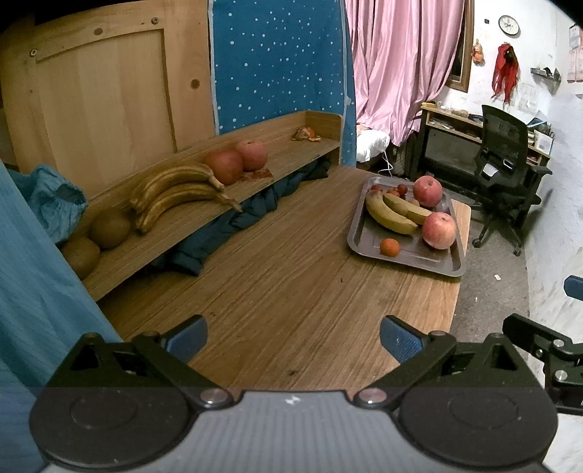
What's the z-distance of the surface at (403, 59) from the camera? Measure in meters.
about 1.74m
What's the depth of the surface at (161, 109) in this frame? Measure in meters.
about 0.35m
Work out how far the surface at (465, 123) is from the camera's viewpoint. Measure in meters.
about 1.73m
